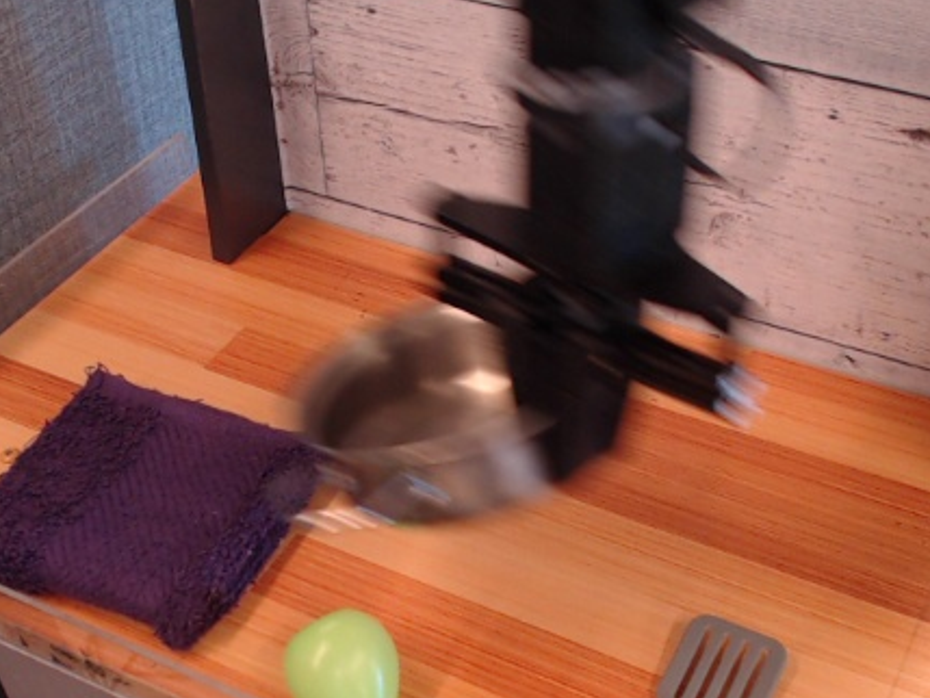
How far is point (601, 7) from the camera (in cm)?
30.9
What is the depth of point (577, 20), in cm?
31.3
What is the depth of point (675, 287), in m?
0.337
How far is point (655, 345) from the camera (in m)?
0.348
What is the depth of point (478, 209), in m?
0.374
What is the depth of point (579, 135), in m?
0.326
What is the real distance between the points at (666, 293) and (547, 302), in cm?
4.4
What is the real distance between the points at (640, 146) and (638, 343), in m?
0.051
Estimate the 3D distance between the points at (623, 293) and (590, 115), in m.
0.047
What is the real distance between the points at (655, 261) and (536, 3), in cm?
7.3
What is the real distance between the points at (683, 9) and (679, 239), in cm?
7.0
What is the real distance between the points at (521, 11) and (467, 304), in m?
0.085
